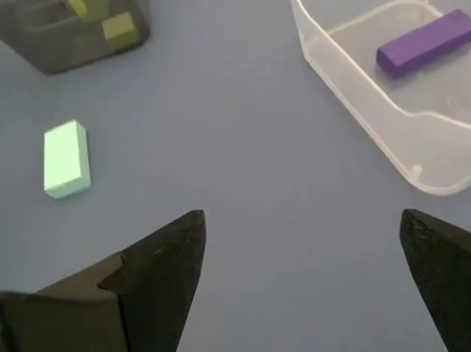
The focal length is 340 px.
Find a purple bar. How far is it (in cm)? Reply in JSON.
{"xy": [433, 41], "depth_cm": 25.2}
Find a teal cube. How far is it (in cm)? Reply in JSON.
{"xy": [65, 138], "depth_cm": 26.7}
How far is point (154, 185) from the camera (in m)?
0.252
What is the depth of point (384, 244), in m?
0.203
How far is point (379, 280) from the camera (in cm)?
19.3
